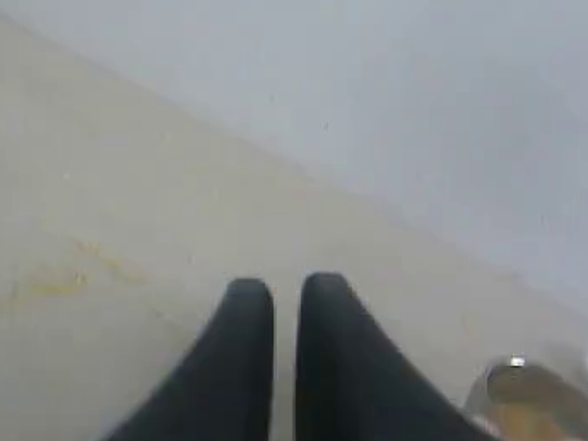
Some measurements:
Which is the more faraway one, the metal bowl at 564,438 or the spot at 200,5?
spot at 200,5

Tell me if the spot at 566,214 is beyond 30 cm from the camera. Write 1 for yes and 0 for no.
1

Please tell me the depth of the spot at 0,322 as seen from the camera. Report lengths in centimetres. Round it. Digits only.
41

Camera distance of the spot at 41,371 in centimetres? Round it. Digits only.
40

